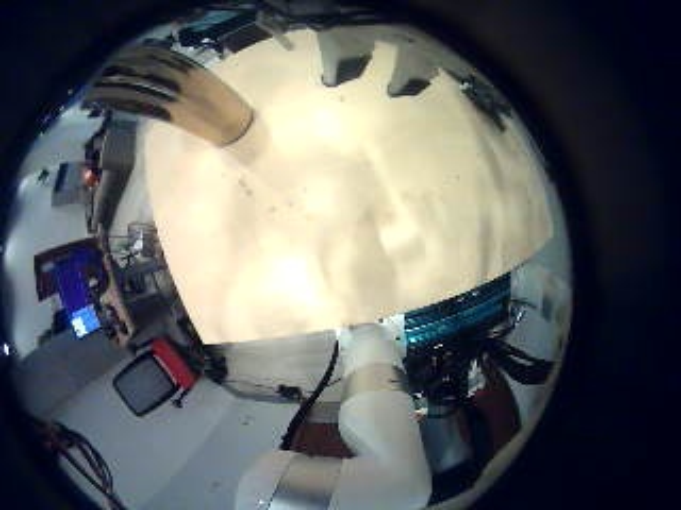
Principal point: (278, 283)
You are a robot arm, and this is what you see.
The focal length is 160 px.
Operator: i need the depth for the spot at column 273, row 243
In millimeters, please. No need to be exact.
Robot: 264 millimeters.
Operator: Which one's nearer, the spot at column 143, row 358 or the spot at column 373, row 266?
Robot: The spot at column 373, row 266.
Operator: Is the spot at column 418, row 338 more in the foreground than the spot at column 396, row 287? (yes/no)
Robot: No.
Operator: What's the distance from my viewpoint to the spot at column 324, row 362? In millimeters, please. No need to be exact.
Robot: 1161 millimeters.
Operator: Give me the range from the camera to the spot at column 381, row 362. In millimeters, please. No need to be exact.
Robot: 181 millimeters.
